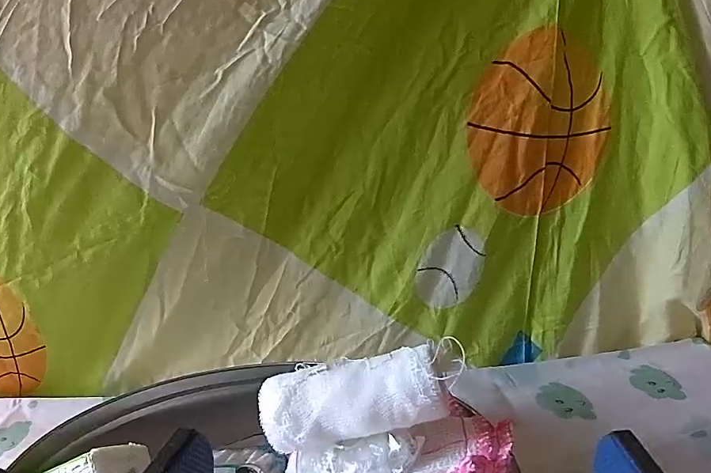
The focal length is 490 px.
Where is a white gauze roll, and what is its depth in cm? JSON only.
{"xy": [318, 406], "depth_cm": 19.3}
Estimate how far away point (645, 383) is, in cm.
38.3
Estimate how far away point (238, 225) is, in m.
0.38
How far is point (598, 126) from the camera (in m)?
0.39
